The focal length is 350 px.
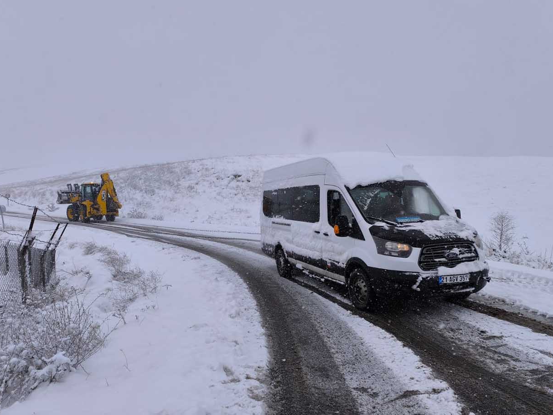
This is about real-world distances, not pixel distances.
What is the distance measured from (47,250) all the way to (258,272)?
4.73m

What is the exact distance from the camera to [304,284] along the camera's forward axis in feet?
24.8

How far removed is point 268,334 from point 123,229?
16182mm

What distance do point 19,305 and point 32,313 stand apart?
2.70 ft

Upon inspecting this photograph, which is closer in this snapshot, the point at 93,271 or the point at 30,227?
the point at 30,227

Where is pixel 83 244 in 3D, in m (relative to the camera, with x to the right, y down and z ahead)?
(-6.97, 1.33, 12.54)

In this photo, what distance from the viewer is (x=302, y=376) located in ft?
12.0

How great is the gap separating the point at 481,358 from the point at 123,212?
30742 mm

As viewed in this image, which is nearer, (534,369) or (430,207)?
(534,369)

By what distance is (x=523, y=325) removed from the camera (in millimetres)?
4783

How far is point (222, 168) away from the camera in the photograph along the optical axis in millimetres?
40005

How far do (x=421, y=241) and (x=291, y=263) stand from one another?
11.6ft

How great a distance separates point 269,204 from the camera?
947cm

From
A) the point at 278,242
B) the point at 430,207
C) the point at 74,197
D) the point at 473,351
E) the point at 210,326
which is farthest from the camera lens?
the point at 74,197

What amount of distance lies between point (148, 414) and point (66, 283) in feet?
21.2

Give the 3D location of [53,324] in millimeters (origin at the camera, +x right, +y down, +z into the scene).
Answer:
(-2725, 1422, 4236)

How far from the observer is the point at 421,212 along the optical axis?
5772mm

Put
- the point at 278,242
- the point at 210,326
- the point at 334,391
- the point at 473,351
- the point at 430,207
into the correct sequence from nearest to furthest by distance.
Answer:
the point at 334,391
the point at 473,351
the point at 210,326
the point at 430,207
the point at 278,242

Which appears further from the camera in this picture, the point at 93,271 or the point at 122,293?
the point at 93,271

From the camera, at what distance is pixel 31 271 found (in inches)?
291

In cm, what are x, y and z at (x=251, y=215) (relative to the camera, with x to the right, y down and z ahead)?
(-189, 60, 2613)

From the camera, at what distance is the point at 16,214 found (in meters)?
27.3

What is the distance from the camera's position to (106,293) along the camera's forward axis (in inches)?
267
